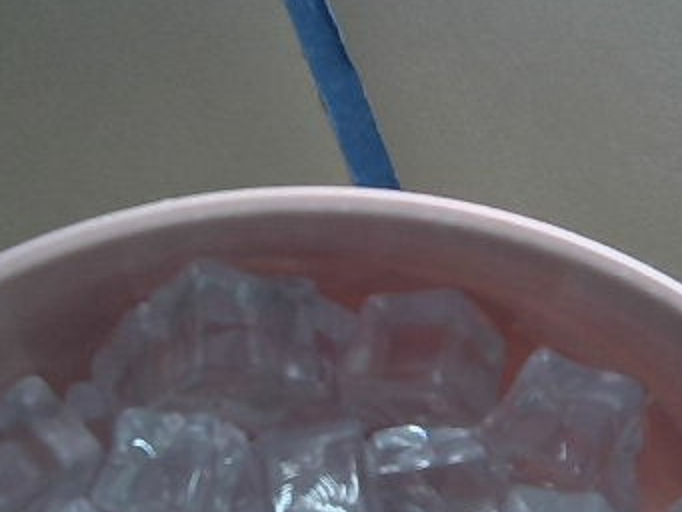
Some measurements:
Quick one: depth of the pink bowl at pixel (389, 211)? Give it in millimeters. Roughly is fine.
=> roughly 124 millimeters
Now determine: point (347, 243) or point (151, 115), which is farther from the camera?
=> point (151, 115)
point (171, 127) vs point (367, 219), which is further away
=> point (171, 127)
Guess how far point (525, 455) is from the lens. Give it in millimeters. Roughly is fine.
=> roughly 171 millimeters
